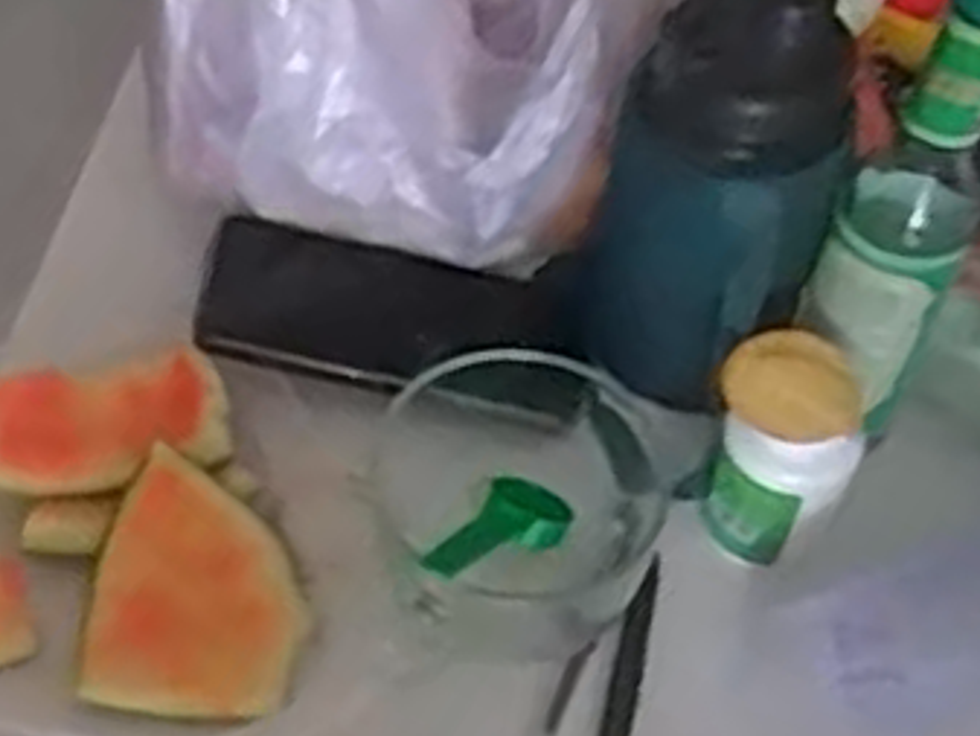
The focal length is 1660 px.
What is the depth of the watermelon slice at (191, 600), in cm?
61.4
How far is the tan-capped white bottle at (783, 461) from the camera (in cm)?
61.4
